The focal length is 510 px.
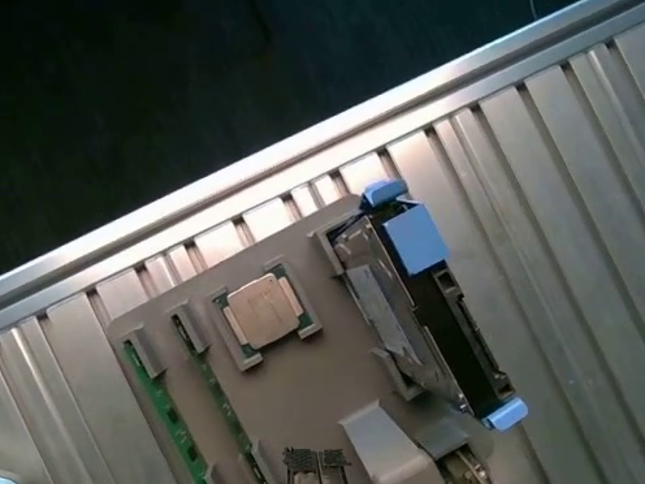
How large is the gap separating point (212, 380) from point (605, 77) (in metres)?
0.38

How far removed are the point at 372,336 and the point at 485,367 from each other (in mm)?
149

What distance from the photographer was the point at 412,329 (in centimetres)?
24.2

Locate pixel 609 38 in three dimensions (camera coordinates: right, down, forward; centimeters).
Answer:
(22.4, -15.9, 41.9)

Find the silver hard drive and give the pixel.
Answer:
[389, 312]

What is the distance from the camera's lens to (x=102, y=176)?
1186 mm

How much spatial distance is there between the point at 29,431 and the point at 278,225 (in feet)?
0.77

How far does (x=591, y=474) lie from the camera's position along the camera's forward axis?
0.38 m

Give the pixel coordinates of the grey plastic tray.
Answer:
(304,387)

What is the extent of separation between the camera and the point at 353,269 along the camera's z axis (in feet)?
1.02

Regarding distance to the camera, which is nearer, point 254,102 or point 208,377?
point 208,377

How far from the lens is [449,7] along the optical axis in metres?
1.32

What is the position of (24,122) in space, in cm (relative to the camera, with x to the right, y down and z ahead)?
(-71.2, -28.4, 118.7)

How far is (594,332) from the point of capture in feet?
1.29

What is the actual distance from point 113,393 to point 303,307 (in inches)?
5.94

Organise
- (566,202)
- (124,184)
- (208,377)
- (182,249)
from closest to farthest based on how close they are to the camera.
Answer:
(208,377), (182,249), (566,202), (124,184)

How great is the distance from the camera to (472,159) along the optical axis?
1.308 ft

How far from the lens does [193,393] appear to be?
0.35 meters

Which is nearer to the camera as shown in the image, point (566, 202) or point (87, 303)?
point (87, 303)
